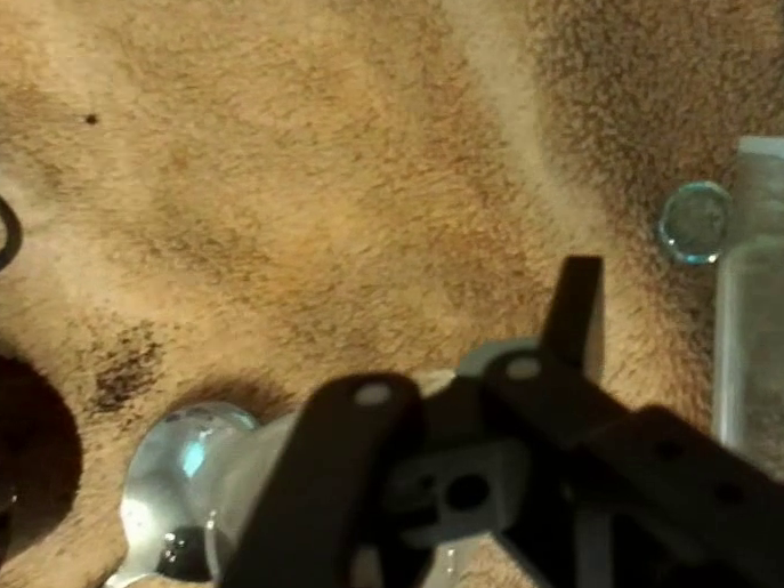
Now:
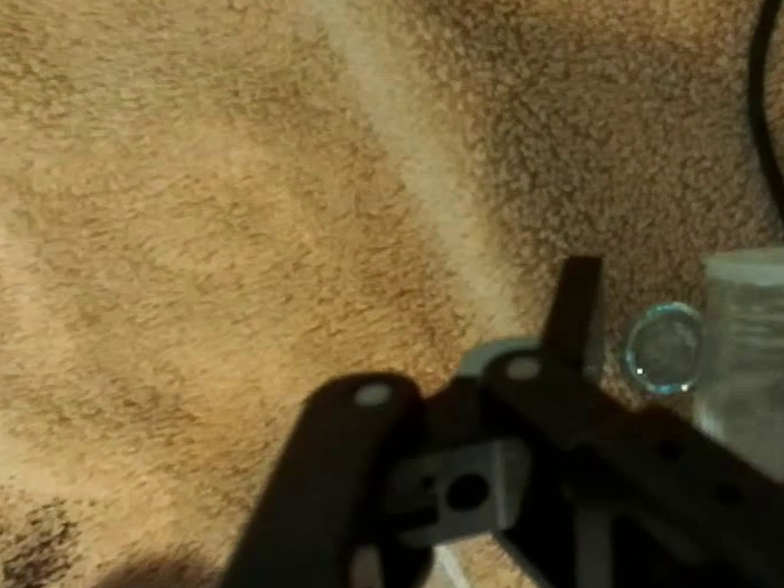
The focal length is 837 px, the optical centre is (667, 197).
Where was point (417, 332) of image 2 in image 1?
[472, 195]
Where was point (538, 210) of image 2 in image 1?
[588, 87]
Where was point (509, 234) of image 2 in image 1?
[562, 107]
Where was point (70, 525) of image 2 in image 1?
[155, 346]
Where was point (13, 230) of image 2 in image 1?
[114, 79]
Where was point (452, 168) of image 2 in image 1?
[514, 43]
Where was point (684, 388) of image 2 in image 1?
[710, 259]
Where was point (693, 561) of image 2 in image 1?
on the gripper
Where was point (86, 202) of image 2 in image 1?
[180, 58]
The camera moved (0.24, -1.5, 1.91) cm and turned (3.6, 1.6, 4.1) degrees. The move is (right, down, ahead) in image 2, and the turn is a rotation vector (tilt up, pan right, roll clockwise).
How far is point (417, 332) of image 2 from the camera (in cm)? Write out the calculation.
Same point in image 1: (472, 195)
Lens distortion: small
Without the rotation = (472, 195) rotated by (-3.6, -1.6, -4.1) degrees = (449, 263)
Disparity in y = 263 − 332 = -69 px
Pixels from centre = 263 − 197 = 66 px
Depth = (focal length × move down − pixels from centre × move ahead) ÷ disparity = (837 × (-1.5) − 66 × 1.91) ÷ (-69) = (-1255.5 − 126.06) ÷ (-69) = -1381.56 ÷ (-69) = 20.0 cm
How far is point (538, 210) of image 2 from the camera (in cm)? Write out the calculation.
Same point in image 1: (588, 87)
Lens distortion: small
Without the rotation = (588, 87) rotated by (-3.6, -1.6, -4.1) degrees = (559, 147)
Disparity in y = 147 − 210 = -63 px
Pixels from centre = 147 − 197 = -50 px
Depth = (focal length × move down − pixels from centre × move ahead) ÷ disparity = (837 × (-1.5) − (-50) × 1.91) ÷ (-63) = (-1255.5 − (-95.5)) ÷ (-63) = -1160 ÷ (-63) = 18.4 cm
